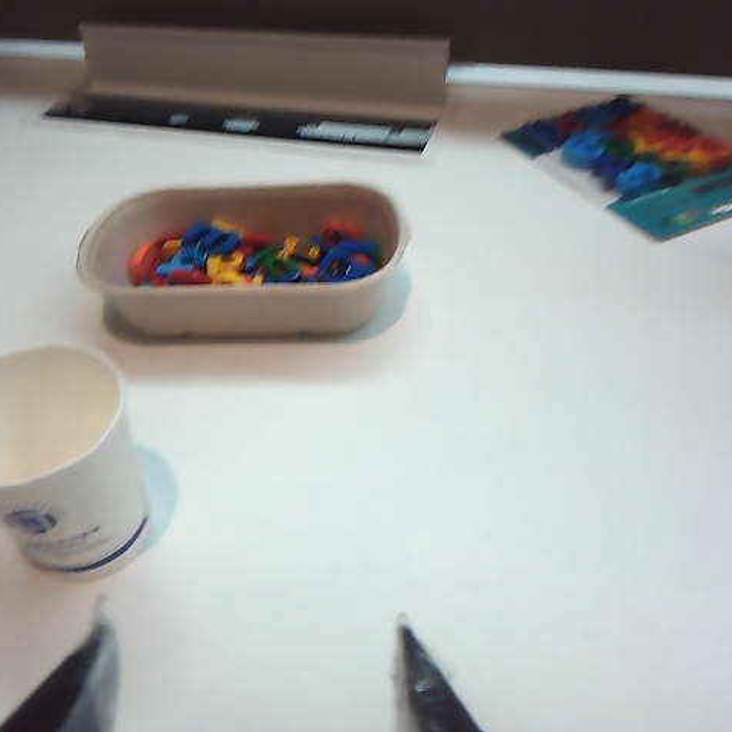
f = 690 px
How far is the paper cup in front of your fingers, counting only the gripper's forward direction? Use inches.
roughly 7.1 inches
By how much, and which way, is the paper cup off to the side of the gripper? Use inches.
left 4.8 inches
